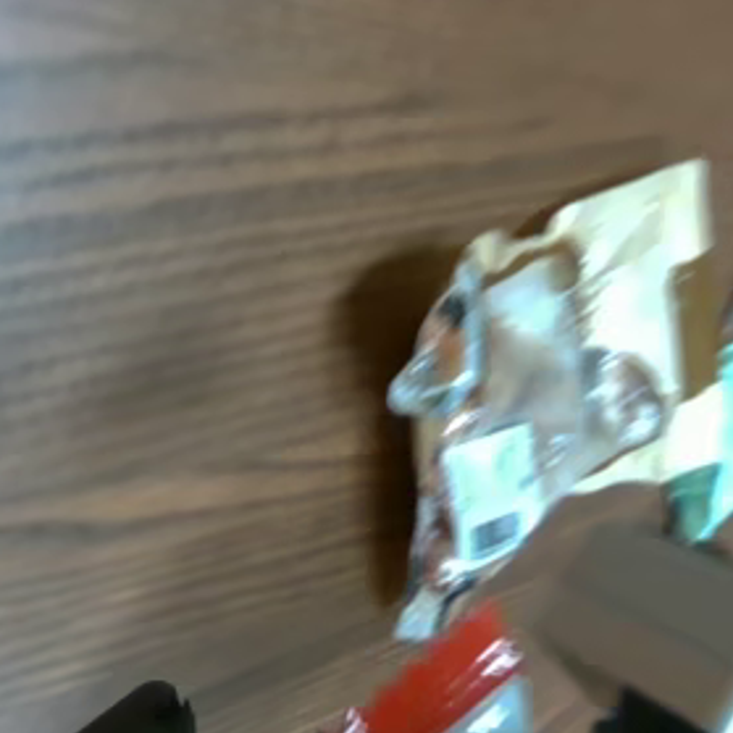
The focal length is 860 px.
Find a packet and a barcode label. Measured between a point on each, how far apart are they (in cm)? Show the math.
Packet: at (539, 382), depth ≈ 33.8 cm
Barcode label: at (487, 463), depth ≈ 32.1 cm
Difference across the image ≈ 3.8 cm
Depth difference = 33.8 - 32.1 = 1.7 cm
Distance = √(difference across the image² + depth difference²) = √(3.8² + 1.7²) = 4.2 cm
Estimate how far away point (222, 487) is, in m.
0.268
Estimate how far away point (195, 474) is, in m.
0.261
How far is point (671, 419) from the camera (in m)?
0.408
